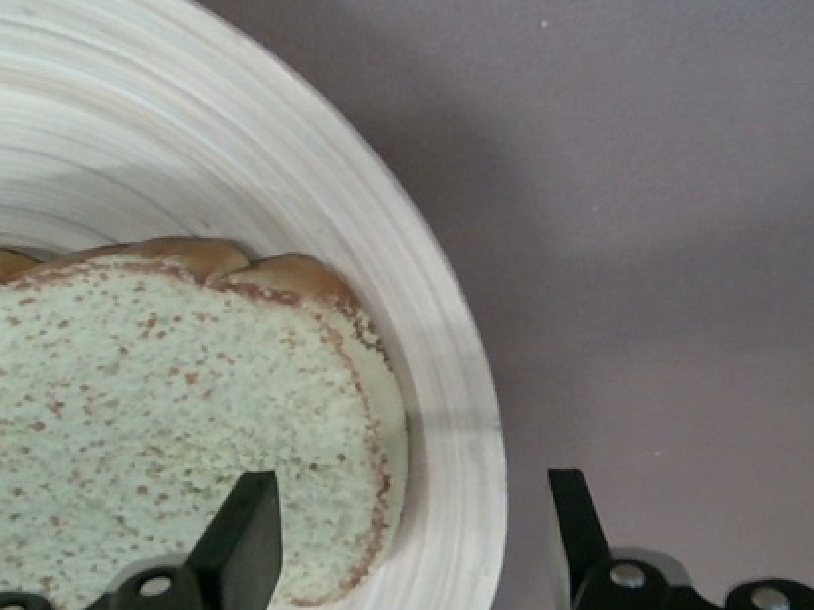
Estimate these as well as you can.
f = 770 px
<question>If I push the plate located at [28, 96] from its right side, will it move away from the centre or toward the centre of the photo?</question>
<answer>away from the centre</answer>
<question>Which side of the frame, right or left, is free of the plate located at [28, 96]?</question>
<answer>right</answer>
